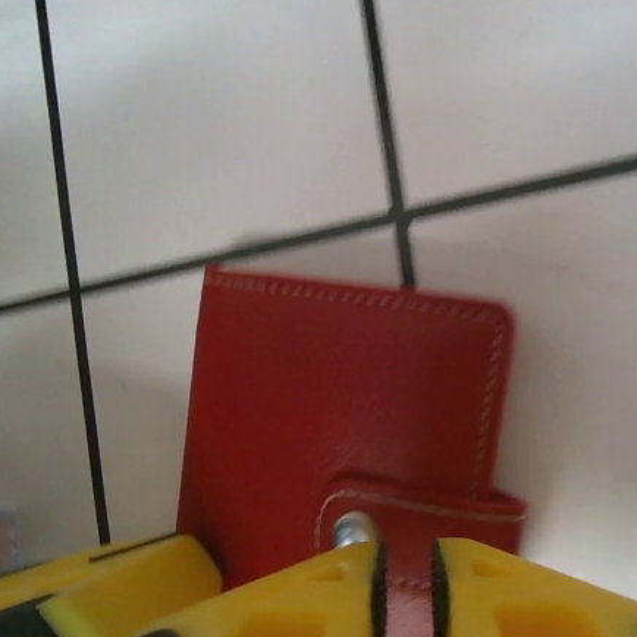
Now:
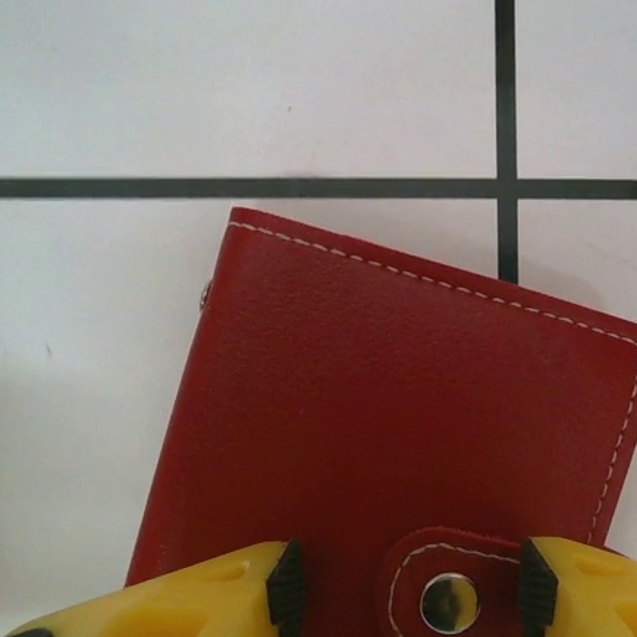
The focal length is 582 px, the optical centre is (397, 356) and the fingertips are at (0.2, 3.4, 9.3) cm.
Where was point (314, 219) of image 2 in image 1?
[262, 269]
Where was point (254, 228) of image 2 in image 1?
[219, 284]
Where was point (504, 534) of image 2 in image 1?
[399, 480]
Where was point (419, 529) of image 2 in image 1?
[335, 479]
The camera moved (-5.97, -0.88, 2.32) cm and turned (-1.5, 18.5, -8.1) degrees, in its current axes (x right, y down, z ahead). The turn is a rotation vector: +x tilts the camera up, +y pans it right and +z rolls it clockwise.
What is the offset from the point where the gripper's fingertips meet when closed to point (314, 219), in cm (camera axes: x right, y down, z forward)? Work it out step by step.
In image 1: (262, 269)
Lens distortion: small
Without the rotation = (262, 269) rotated by (1.5, -18.5, 8.1) degrees = (57, 205)
Disparity in x = 57 - 314 = -257 px
Pixels from centre = 57 - 397 = -340 px
Depth = (focal length * move right - pixels from centre * move ahead) / disparity = (582 * (-5.97) - (-340) * 2.32) / (-257) = (-3474.54 - (-788.8)) / (-257) = -2685.74 / (-257) = 10.5 cm
Right of the camera = (x - centre x) * depth / focal length = (314 - 397) * 10.5 / 582 = -1.5 cm
Down from the camera = (y - centre y) * depth / focal length = (219 - 356) * 10.5 / 582 = -2.5 cm
Offset = (right, down, depth) - fingertips = (-1.5, -2.5, 10.5) - (0.2, 3.4, 9.3) = (-1.7, -5.9, 1.2) cm
Between the fingers? no
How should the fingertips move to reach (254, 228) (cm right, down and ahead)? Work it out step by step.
In image 1: (219, 284)
Lens distortion: small
Without the rotation = (219, 284) rotated by (1.5, -18.5, 8.1) degrees = (-3, 211)
Disparity in x = -3 - 254 = -257 px
Pixels from centre = -3 - 397 = -400 px
Depth = (focal length * move right - pixels from centre * move ahead) / disparity = (582 * (-5.97) - (-400) * 2.32) / (-257) = (-3474.54 - (-928)) / (-257) = -2546.54 / (-257) = 9.9 cm
Right of the camera = (x - centre x) * depth / focal length = (254 - 397) * 9.9 / 582 = -2.4 cm
Down from the camera = (y - centre y) * depth / focal length = (228 - 356) * 9.9 / 582 = -2.2 cm
Offset = (right, down, depth) - fingertips = (-2.4, -2.2, 9.9) - (0.2, 3.4, 9.3) = (-2.6, -5.6, 0.6) cm
Between the fingers? no
